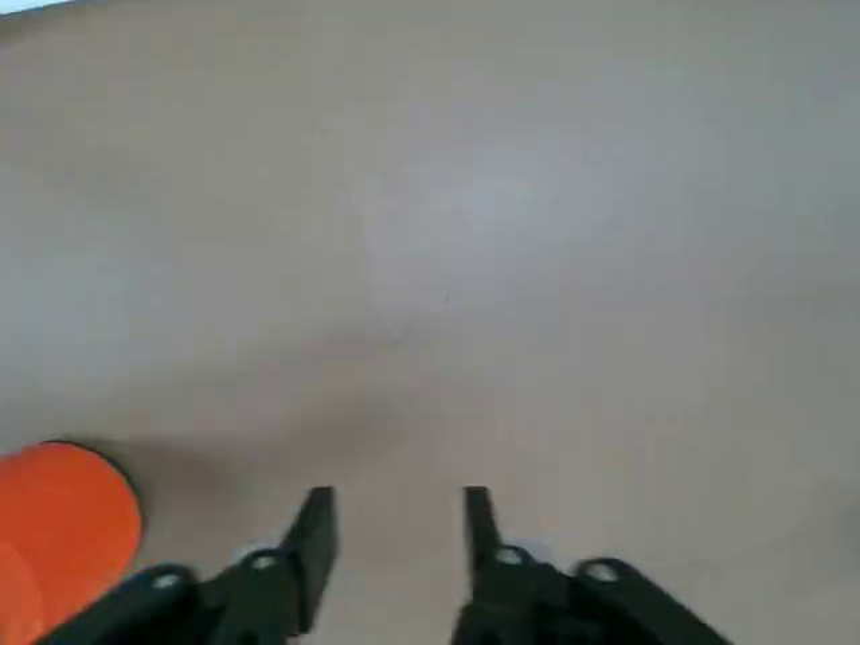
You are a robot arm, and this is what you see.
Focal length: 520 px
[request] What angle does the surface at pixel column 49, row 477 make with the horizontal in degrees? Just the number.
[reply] 89
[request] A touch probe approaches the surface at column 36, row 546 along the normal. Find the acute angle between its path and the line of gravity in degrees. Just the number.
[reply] 88
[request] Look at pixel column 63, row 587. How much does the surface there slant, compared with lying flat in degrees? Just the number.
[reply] 87
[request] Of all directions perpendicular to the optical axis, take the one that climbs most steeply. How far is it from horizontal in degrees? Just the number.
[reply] 6
